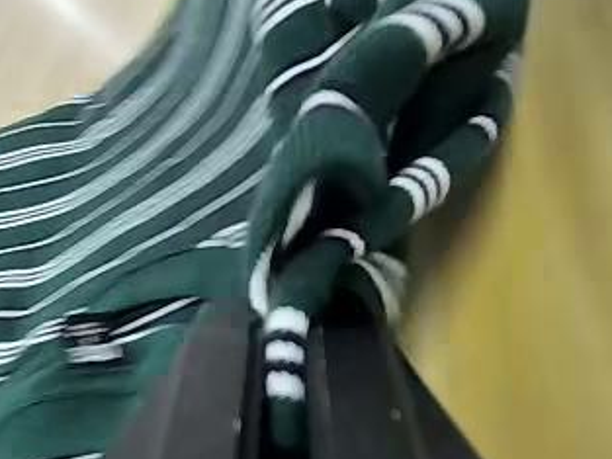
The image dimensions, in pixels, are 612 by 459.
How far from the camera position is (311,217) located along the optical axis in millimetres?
85

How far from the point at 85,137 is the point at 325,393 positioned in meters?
0.26

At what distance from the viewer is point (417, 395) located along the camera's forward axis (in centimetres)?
6.7

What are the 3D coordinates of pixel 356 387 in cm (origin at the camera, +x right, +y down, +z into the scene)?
(0.6, 1.8, 6.6)

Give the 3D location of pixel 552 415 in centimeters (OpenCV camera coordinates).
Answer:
(4.6, 3.5, 11.4)

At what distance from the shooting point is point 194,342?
7.3 centimetres

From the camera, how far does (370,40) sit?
0.10 metres

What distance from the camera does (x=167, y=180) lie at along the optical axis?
0.751ft

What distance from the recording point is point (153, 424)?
63 mm

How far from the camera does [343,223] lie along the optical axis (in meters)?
0.09

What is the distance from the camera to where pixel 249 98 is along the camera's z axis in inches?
8.21

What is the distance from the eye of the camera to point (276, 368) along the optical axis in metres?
0.07

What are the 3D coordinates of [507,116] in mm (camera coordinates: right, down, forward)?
(46, -26, 140)
